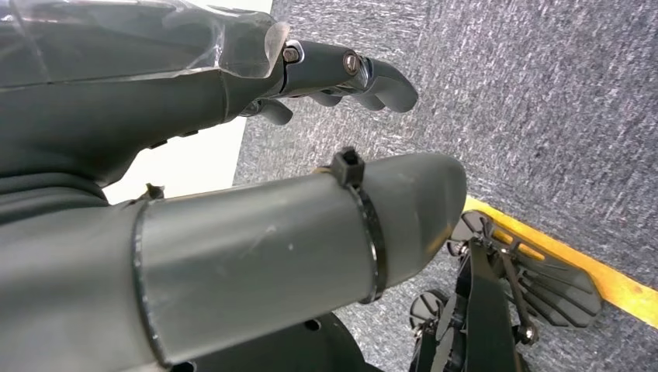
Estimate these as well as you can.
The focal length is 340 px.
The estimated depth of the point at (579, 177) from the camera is 53.6 cm.
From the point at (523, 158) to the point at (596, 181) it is 11.2 cm.
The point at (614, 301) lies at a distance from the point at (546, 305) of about 9.0 cm.
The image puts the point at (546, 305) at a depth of 55.5 cm.
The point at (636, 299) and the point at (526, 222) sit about 17.7 cm from each other.
